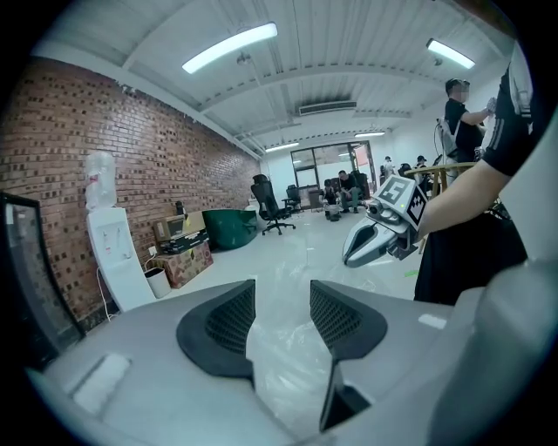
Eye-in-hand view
<question>So how far away from us is the spot at pixel (285,263) in this picture in metres? Number only.</question>
<answer>1.30</answer>
<question>Determine the distance from the spot at pixel (313,214) to the spot at pixel (326,126). Answer in metres. Number only.</question>
<answer>2.82</answer>
<question>How much farther from the viewer is the spot at pixel (313,214) than the spot at pixel (210,274) in metres? Number only.</question>
<answer>2.64</answer>
<question>Say whether the spot at pixel (316,314) is located less than 0.21 m from the camera that shot this.</question>
<answer>yes</answer>
<question>Compared with the spot at pixel (326,126), is the spot at pixel (393,226) closer to the camera?</question>
<answer>yes</answer>
<question>What's the depth of the spot at pixel (171,141) in this frame in metres? Number only.</question>
<answer>1.42</answer>
<question>How far apart are the spot at pixel (393,226) and the spot at pixel (210,274) in real space, point to point in metres? Number only.</question>
<answer>1.55</answer>
<question>How far is the spot at pixel (316,314) to the spot at pixel (171,141) in metres? Number only.</question>
<answer>2.42</answer>
